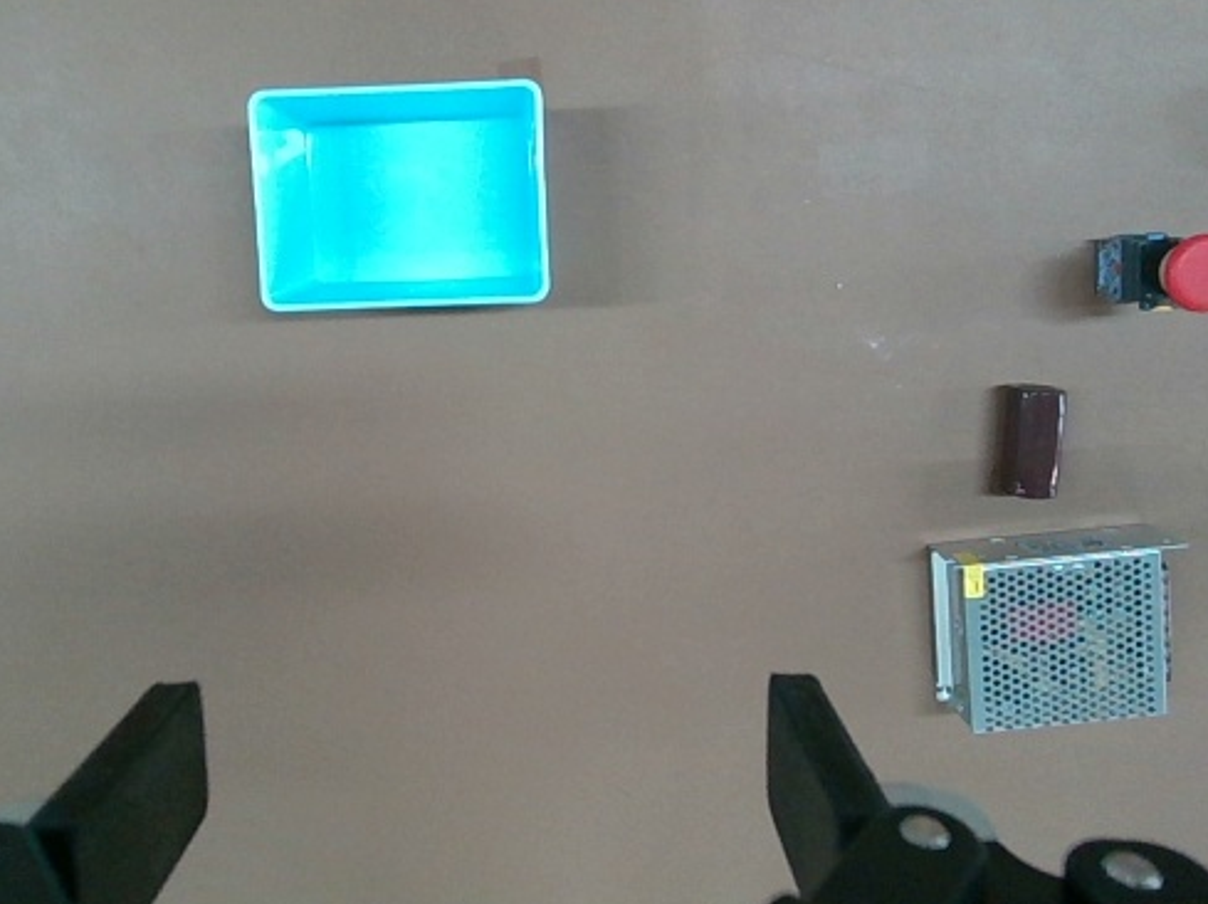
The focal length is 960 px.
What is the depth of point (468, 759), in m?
0.588
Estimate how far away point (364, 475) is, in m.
0.565
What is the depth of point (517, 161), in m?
0.542
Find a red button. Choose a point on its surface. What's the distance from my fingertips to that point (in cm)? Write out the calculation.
Where the fingertips would meet: at (491, 701), depth ~ 16.4 cm
Red button: at (1204, 267), depth ~ 47.1 cm
Ahead = object depth - fingertip depth = 47.1 - 16.4 = 30.7 cm
Right of the fingertips ~ 33.4 cm
Down from the fingertips ~ -9.8 cm
Straight-line distance = sqrt(ahead**2 + right**2 + down**2) = sqrt(30.7**2 + 33.4**2 + (-9.8)**2) = 46.4 cm
